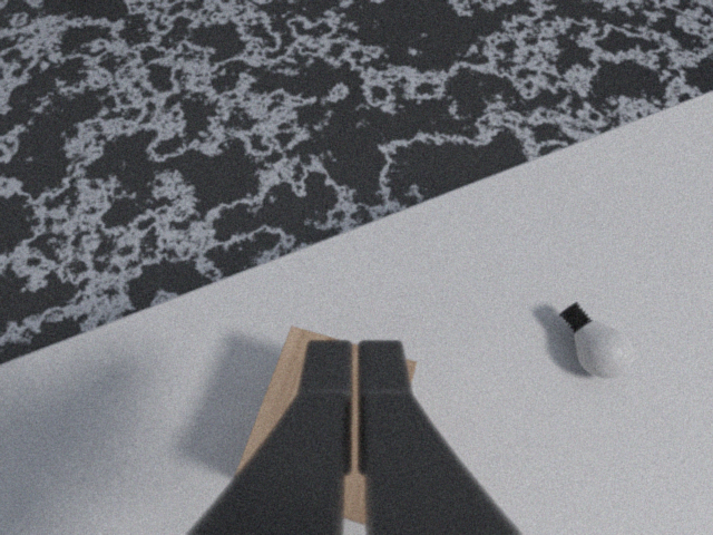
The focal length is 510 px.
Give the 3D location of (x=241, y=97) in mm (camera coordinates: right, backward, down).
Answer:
(-339, -1510, -500)

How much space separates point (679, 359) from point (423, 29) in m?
1.608

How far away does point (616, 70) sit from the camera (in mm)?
1570

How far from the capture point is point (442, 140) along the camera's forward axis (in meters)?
1.439

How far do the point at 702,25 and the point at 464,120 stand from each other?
0.914m

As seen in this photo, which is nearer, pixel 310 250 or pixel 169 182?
pixel 310 250

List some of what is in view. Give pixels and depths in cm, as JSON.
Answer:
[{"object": "bulb", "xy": [598, 344], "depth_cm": 24.2}]

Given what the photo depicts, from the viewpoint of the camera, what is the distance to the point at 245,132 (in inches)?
57.08

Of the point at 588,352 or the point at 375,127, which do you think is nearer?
the point at 588,352

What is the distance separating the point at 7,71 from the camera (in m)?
1.551

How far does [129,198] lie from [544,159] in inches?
49.29

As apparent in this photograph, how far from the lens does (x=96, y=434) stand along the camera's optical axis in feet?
0.799

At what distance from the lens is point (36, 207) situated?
133.0 centimetres

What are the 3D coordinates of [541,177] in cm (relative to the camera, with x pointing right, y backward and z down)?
(11.3, -31.4, -5.5)

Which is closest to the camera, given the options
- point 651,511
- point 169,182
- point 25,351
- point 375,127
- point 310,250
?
point 651,511

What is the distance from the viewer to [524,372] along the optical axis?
0.258 metres

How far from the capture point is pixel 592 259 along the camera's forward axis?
28.8cm

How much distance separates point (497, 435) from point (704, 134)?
244 millimetres
